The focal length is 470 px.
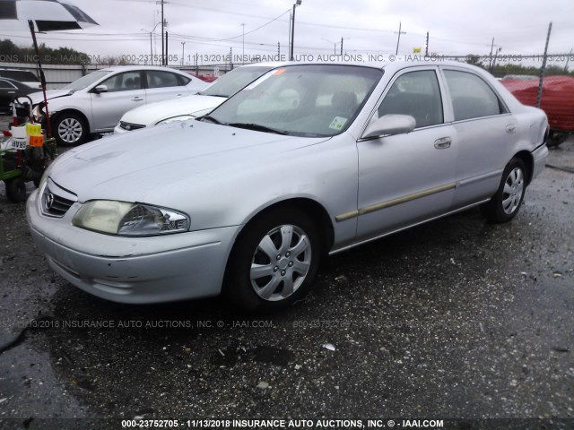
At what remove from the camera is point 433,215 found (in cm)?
380

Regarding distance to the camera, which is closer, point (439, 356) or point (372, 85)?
point (439, 356)

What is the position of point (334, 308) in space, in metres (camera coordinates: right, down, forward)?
(0.31, 0.61, 3.05)

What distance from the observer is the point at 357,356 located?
2.55 metres

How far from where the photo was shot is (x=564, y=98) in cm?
952

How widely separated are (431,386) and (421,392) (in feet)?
0.27

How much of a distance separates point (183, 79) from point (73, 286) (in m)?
7.45

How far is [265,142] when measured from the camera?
2979 millimetres

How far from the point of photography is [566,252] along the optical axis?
4102mm

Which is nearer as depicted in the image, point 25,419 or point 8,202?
point 25,419

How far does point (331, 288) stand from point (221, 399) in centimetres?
133

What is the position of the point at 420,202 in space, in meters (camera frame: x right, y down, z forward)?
(1.01, -0.09, 3.56)

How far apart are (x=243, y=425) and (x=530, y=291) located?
7.78ft

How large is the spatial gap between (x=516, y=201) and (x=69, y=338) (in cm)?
419

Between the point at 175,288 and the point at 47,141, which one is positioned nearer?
the point at 175,288

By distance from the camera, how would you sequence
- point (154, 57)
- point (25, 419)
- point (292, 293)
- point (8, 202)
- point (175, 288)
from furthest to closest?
1. point (154, 57)
2. point (8, 202)
3. point (292, 293)
4. point (175, 288)
5. point (25, 419)

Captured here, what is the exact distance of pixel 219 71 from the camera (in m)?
27.7

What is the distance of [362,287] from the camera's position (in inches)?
132

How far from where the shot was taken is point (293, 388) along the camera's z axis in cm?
229

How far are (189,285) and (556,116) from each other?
9.62 meters

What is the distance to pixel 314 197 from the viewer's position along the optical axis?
283cm

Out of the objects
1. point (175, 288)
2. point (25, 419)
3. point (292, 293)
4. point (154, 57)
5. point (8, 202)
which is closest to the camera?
point (25, 419)

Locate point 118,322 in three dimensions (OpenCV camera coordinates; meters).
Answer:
(-1.01, 0.65, 2.81)
